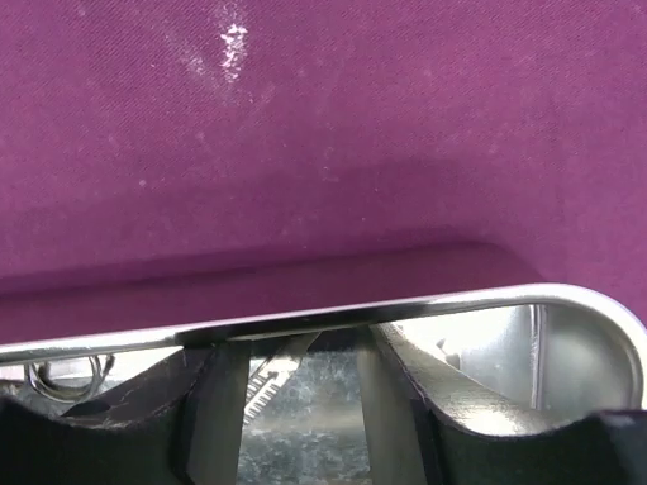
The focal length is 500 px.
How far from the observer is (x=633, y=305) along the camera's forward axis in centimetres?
15.2

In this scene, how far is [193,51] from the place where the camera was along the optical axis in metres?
0.123

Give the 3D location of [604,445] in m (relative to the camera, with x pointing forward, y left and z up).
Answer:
(0.032, -0.018, -0.013)

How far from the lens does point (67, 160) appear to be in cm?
13.2

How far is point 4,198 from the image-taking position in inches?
5.31

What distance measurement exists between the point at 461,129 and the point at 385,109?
21 mm

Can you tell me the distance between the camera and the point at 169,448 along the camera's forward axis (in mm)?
60

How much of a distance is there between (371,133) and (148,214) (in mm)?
65

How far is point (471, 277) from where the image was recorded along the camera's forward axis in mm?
123

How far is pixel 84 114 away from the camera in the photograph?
0.128m

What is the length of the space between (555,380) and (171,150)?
130 mm

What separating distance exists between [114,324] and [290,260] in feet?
0.166

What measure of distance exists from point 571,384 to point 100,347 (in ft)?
0.429

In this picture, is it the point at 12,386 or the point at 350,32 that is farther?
the point at 12,386

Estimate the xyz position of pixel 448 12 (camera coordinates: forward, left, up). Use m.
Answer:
(0.122, -0.030, 0.056)

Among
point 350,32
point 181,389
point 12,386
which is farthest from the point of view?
point 12,386

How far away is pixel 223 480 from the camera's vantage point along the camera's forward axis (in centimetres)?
9.9

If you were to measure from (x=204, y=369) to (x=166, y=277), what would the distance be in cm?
5.9

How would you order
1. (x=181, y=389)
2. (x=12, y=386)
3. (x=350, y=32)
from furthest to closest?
(x=12, y=386) > (x=350, y=32) > (x=181, y=389)

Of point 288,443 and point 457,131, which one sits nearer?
point 457,131

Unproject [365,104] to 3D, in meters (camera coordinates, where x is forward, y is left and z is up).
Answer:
(0.129, -0.011, 0.035)

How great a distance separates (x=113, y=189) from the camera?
0.135 metres

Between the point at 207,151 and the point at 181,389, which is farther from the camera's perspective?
the point at 207,151
